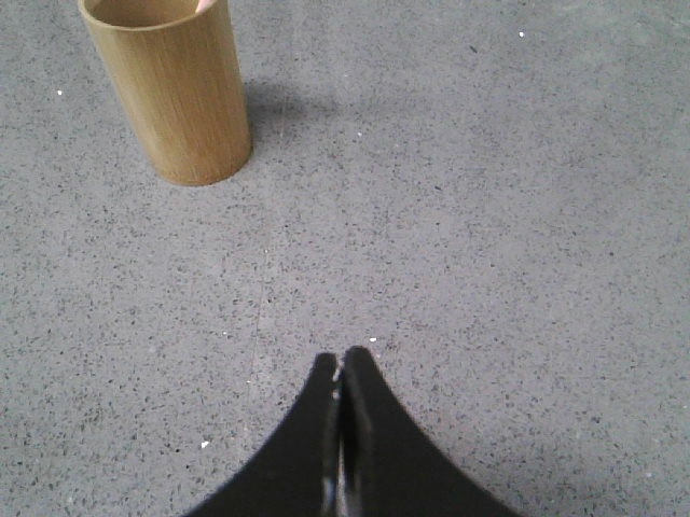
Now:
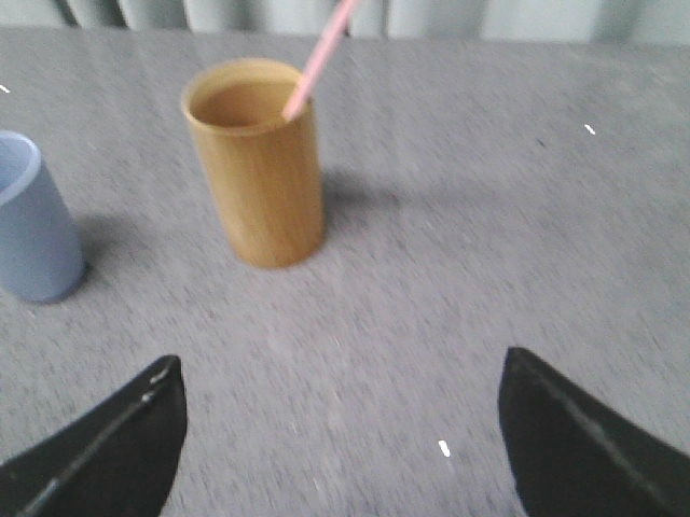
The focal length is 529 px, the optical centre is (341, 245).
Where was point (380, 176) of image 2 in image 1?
[308, 86]
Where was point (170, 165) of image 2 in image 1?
[82, 81]
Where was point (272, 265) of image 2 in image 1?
[195, 179]
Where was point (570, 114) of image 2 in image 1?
[501, 19]
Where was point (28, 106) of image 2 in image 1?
out of view
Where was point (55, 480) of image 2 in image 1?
on the gripper
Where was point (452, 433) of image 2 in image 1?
[381, 329]
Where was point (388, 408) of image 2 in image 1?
[319, 311]
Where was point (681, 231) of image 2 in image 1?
[604, 129]
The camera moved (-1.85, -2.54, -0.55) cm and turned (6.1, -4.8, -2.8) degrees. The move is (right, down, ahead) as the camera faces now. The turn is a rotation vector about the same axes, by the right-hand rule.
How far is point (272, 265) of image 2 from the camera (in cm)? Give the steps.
Match in image 1: (195, 179)
Lens distortion: small
Without the rotation = (195, 179) rotated by (-6.1, 4.8, 2.8) degrees = (245, 231)
Disparity in y = 231 − 265 = -34 px
Pixels from centre = 231 − 245 = -14 px
Depth = (focal length × move down − pixels from centre × move ahead) / disparity = (529 × (-2.54) − (-14) × (-0.55)) / (-34) = (-1343.66 − 7.7) / (-34) = -1351.36 / (-34) = 39.7 cm
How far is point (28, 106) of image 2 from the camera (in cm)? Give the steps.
Match in image 1: out of view, so can't triangulate
Depth by eye ≈ 56.8 cm
